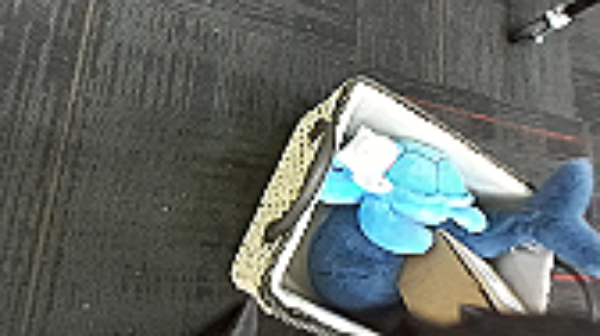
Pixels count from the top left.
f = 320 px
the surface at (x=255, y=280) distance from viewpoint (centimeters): 34.6
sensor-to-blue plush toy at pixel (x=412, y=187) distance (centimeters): 38.5
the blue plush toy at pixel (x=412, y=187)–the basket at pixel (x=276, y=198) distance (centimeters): 17.0
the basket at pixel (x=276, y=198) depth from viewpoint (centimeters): 42.0
